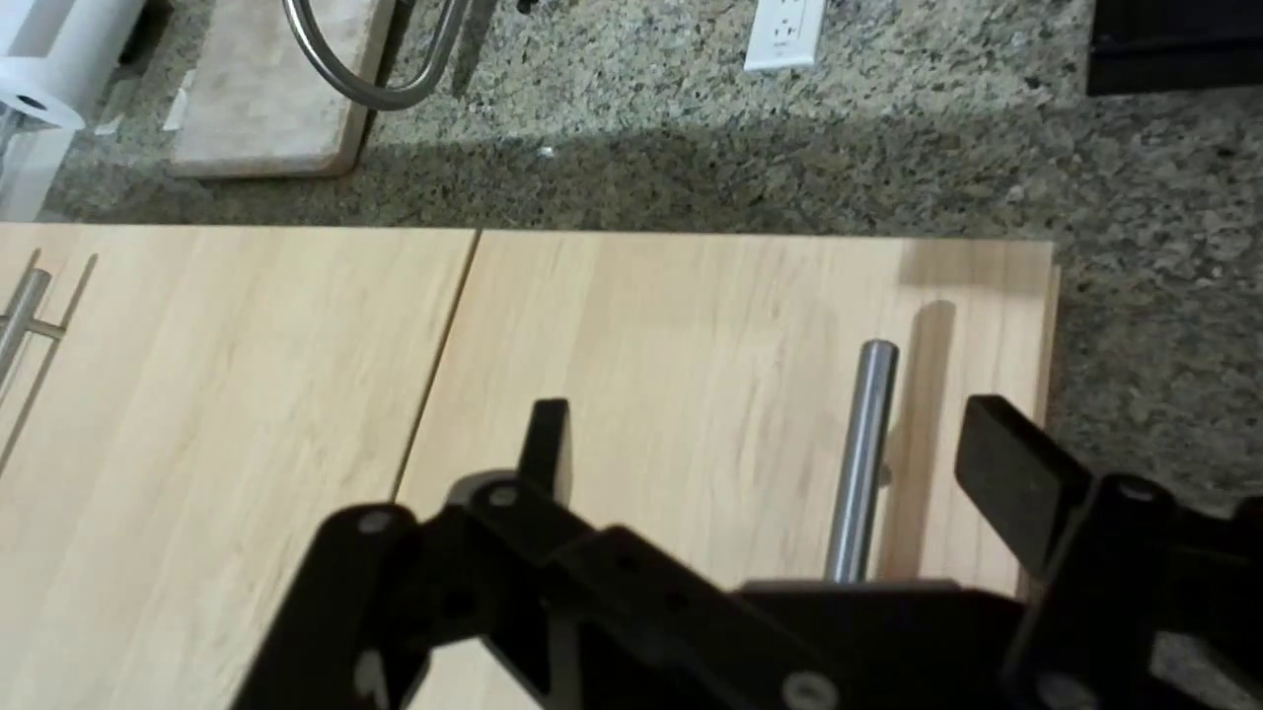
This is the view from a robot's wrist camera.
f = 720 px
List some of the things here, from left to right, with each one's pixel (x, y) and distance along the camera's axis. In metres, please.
- white paper towel roll: [57, 56], 1.188 m
- light wood cabinet: [208, 397], 0.420 m
- beige cutting board: [257, 106], 1.030 m
- curved metal faucet: [302, 29], 0.706 m
- light wood cabinet: [707, 382], 0.289 m

